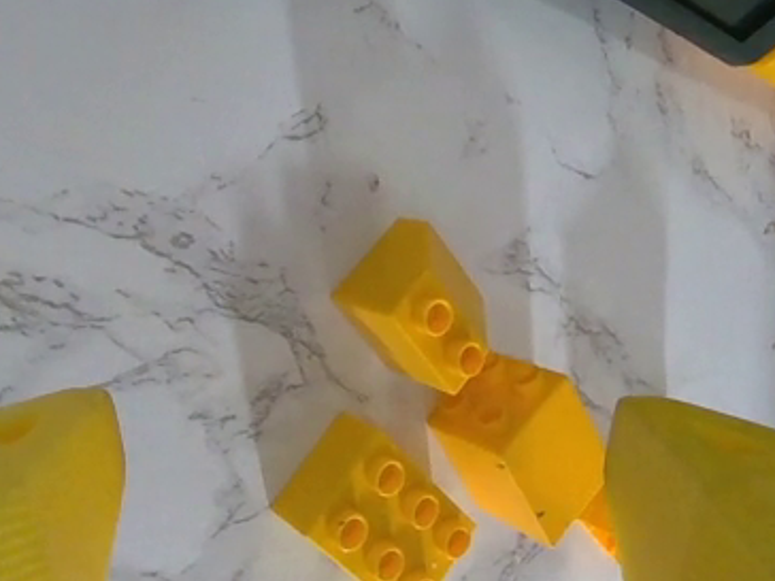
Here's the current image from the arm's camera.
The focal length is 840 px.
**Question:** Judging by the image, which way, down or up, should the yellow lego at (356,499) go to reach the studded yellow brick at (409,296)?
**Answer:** up

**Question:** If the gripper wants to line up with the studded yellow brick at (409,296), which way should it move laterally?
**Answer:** right

